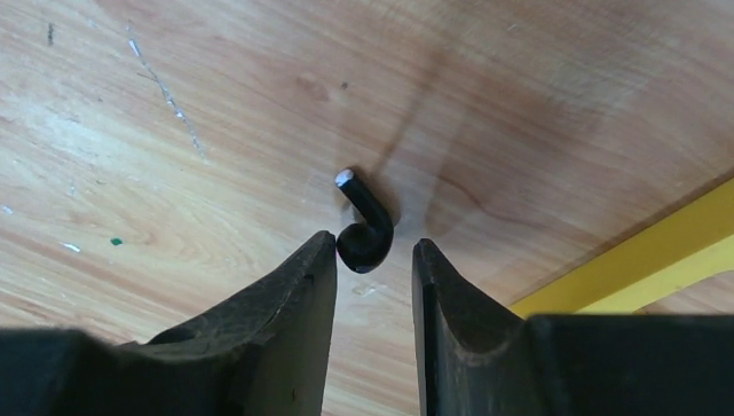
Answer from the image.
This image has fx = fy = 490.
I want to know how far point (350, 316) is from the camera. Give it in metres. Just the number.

0.196

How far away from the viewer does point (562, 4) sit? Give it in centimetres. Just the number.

9.5

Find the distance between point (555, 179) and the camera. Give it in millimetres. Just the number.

127

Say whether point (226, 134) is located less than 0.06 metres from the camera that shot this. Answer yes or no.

no

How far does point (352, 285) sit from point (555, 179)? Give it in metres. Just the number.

0.086

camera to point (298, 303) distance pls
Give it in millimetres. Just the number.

96

